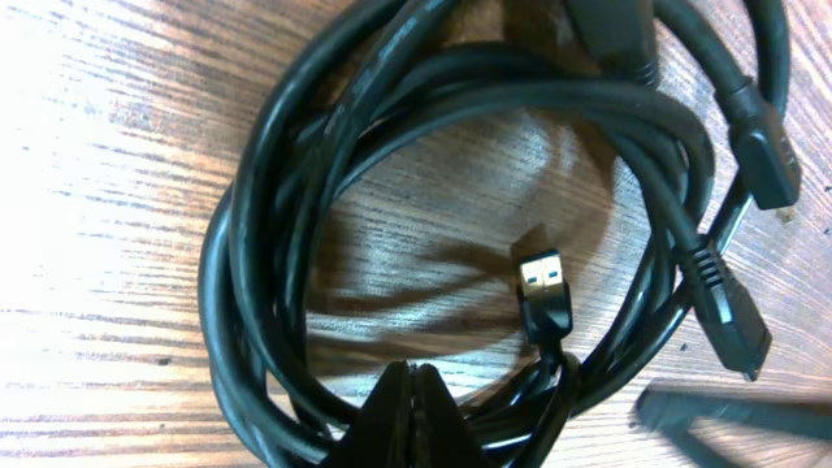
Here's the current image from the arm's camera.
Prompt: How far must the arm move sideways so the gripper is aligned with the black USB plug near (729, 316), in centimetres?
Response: right 8.1 centimetres

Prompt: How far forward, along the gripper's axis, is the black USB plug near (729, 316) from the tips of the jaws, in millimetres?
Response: 17 millimetres

